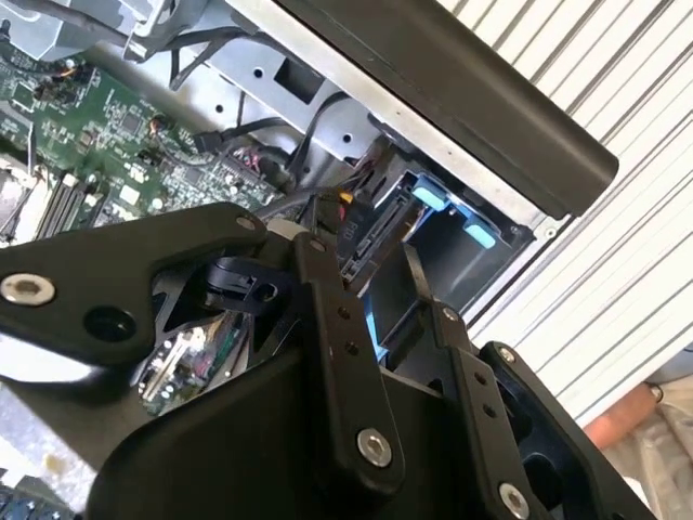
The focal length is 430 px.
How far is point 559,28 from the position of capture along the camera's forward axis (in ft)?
1.022

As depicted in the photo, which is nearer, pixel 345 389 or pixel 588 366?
pixel 345 389

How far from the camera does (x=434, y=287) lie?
0.888 feet

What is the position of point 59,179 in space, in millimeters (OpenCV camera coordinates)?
(-227, -63, 337)

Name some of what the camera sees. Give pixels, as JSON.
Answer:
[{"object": "connector", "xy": [349, 217]}]

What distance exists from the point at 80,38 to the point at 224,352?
22.4 centimetres

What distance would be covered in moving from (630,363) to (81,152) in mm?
536

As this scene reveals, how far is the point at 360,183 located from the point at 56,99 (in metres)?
0.248

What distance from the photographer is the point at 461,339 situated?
4.44 inches

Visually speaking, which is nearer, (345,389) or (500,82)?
(345,389)

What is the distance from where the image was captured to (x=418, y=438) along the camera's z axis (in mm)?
79

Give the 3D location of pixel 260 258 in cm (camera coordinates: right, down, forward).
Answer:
(-2.1, 0.0, 10.7)

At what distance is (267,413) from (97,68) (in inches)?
13.41

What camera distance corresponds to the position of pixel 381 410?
0.233ft

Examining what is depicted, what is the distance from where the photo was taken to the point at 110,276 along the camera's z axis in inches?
2.80

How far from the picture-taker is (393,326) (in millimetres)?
126

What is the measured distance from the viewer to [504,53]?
319 mm

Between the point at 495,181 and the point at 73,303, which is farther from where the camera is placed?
the point at 495,181
